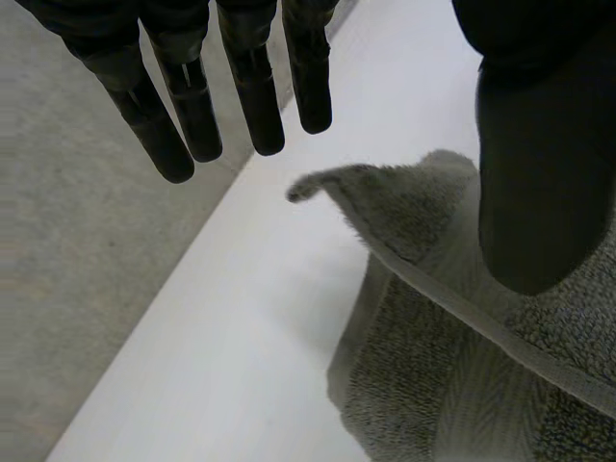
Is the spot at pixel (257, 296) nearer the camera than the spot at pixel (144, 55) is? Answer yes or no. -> Yes
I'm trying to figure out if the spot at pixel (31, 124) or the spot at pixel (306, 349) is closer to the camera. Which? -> The spot at pixel (306, 349)
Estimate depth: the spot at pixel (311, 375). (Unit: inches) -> Approx. 11.9 inches
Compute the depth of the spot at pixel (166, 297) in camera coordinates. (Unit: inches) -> Approx. 22.2 inches
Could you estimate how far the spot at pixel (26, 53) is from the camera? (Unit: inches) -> Approx. 18.5 inches
